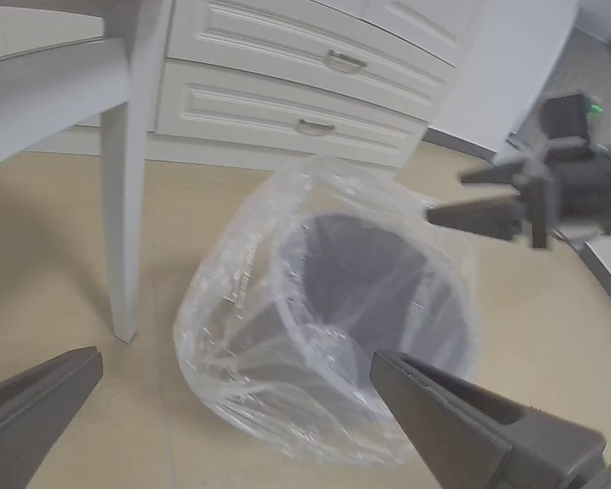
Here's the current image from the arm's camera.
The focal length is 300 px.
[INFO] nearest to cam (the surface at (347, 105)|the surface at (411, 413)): The surface at (411, 413).
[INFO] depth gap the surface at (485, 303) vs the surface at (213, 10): 373 mm.
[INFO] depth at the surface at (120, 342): 356 mm.
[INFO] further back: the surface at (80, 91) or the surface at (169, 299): The surface at (169, 299).
